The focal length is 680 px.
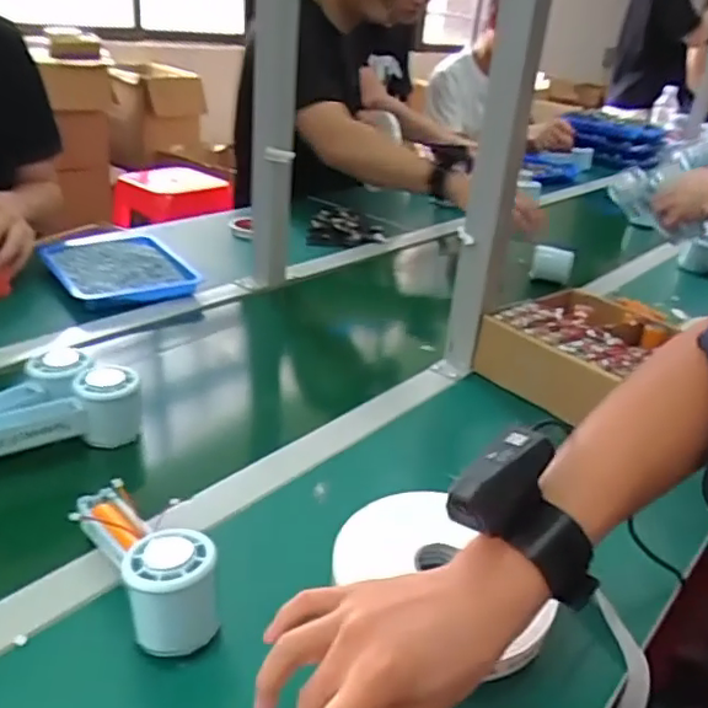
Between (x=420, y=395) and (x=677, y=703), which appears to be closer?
(x=420, y=395)

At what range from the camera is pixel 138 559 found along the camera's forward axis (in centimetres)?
43.0

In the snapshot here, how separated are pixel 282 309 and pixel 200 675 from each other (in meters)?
0.707

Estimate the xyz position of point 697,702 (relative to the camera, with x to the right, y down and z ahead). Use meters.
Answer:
(0.562, 0.570, 1.119)

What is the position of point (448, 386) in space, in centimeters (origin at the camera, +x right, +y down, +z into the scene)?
(10.9, 3.8, 79.4)

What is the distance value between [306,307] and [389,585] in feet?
2.622

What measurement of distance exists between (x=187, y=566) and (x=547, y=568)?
21.5cm

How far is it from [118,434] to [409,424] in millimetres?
283

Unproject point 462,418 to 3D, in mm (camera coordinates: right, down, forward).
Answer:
(116, 69, 729)

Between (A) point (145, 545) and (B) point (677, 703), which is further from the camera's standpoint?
(B) point (677, 703)

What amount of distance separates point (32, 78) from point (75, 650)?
0.956 metres

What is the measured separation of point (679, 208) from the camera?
37.86 inches

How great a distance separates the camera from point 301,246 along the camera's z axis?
121.7cm

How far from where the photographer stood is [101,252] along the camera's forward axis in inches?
39.05

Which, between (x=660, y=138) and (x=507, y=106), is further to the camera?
(x=660, y=138)

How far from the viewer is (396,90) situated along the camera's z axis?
7.535 ft

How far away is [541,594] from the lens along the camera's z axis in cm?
36.7

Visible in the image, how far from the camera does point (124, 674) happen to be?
426 mm

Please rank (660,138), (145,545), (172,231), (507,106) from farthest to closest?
(660,138), (172,231), (507,106), (145,545)

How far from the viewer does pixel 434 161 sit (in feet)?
3.778

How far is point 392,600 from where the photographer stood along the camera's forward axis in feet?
1.198

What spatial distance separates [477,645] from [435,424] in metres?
0.369

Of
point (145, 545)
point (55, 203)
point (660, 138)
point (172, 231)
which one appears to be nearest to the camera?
point (145, 545)
